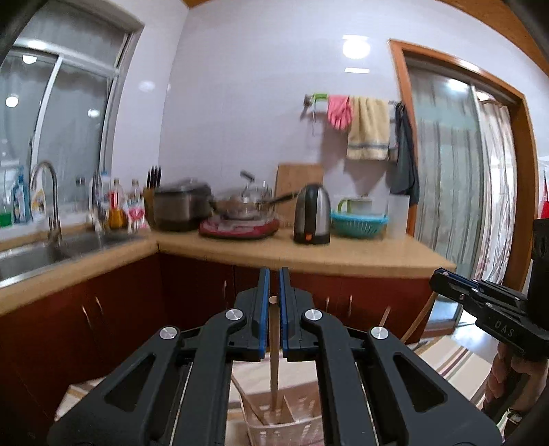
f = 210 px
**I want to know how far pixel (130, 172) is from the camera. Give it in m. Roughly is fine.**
1.16 metres

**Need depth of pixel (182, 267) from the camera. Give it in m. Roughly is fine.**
0.77 metres

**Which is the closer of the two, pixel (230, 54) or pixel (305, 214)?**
pixel (305, 214)

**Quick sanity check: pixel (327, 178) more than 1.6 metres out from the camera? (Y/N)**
N

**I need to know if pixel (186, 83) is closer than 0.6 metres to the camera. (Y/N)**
N

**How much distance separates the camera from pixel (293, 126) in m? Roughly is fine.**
1.14 metres

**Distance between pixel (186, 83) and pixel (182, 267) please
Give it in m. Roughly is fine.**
1.38 metres

